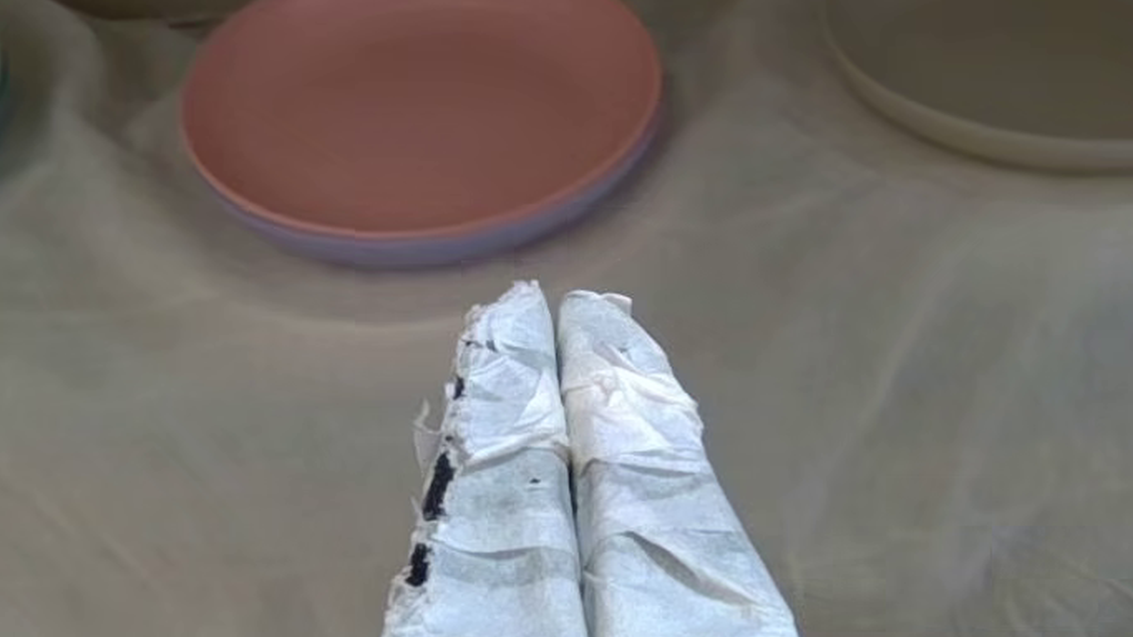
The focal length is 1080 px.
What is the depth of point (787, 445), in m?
0.40
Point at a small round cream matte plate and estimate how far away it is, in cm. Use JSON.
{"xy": [1077, 37], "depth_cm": 47.8}
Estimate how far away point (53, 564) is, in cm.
45.1
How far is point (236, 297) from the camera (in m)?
0.38
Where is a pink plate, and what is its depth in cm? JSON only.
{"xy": [420, 95], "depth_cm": 47.0}
